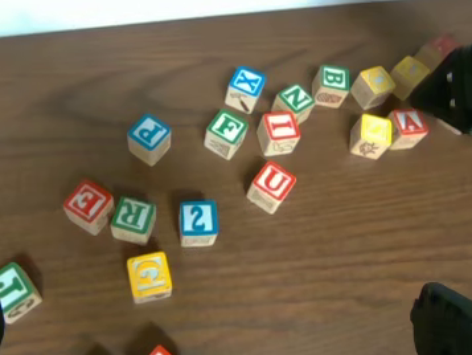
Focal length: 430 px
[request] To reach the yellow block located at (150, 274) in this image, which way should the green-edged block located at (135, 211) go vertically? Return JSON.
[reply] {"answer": "down"}
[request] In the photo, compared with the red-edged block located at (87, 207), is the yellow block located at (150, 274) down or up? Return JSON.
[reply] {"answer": "down"}
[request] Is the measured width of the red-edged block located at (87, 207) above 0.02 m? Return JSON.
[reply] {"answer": true}
